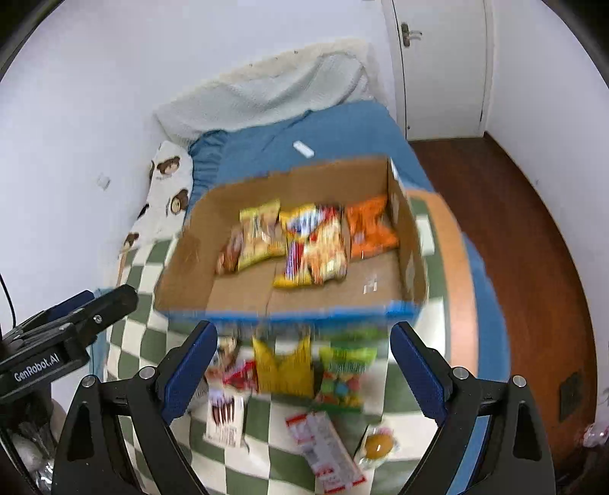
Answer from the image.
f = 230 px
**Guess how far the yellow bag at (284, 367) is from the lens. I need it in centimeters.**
approximately 25.2 cm

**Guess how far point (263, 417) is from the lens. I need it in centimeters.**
approximately 26.5 cm

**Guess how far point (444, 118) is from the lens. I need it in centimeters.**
approximately 138.6 cm

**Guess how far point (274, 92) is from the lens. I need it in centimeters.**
approximately 117.0 cm

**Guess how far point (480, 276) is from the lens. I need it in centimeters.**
approximately 26.5 cm

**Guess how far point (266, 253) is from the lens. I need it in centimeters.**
approximately 36.7 cm

